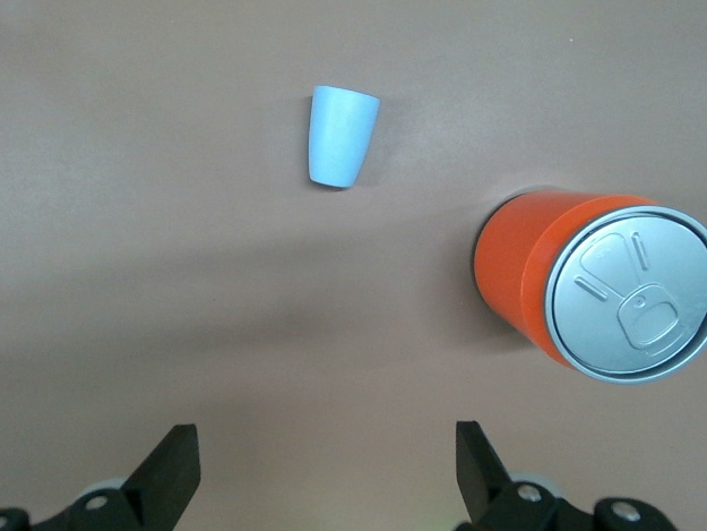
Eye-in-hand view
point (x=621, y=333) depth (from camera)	398 mm
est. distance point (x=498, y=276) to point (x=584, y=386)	263 mm
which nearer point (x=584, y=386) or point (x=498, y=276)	Point (x=498, y=276)
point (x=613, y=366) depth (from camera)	405 mm
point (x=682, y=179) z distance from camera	560 mm
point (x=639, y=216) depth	376 mm
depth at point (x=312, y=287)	585 mm
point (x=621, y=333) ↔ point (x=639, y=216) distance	107 mm
